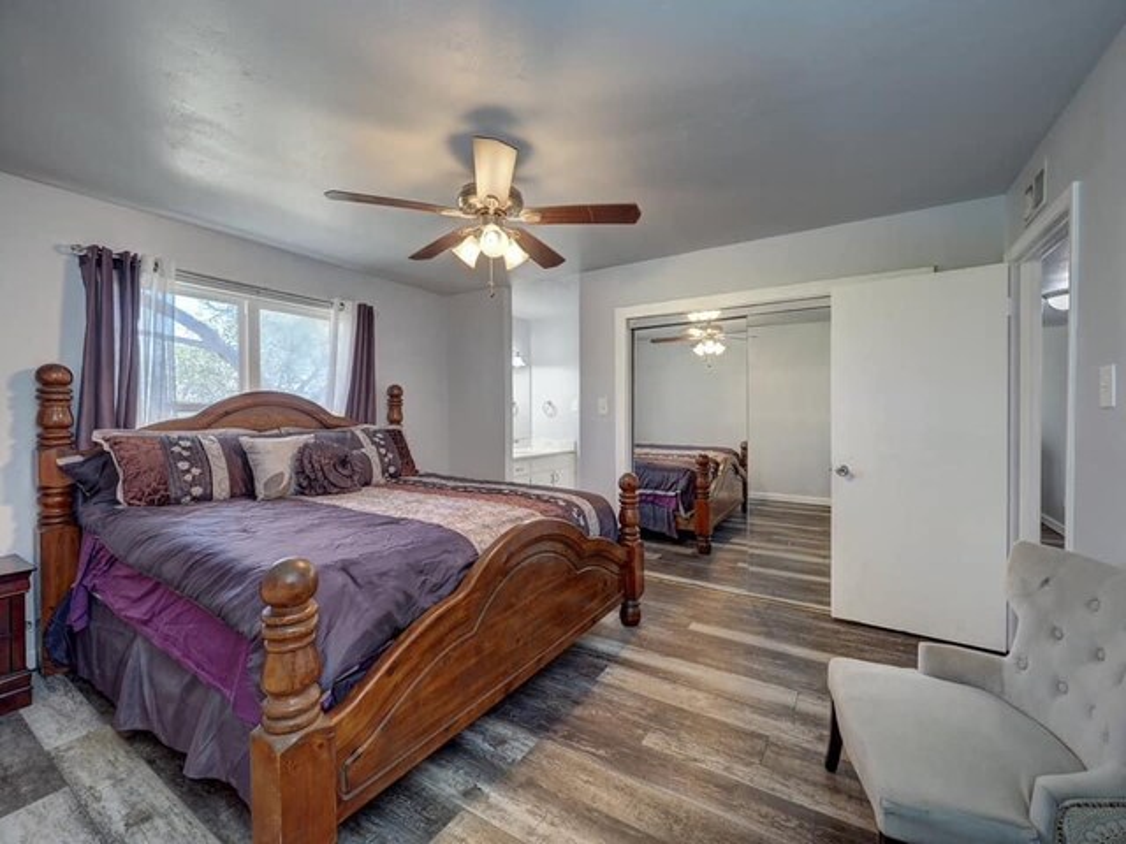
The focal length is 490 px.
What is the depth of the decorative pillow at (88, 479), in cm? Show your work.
Edge pixels: (59, 468), (116, 468)
Physical size ≈ 28.2 cm
Apparent size = 116 - 59 = 57 px
Distance from the camera = focal length × physical size / apparent size = 490 × 28.2 / 57 = 242.4 cm
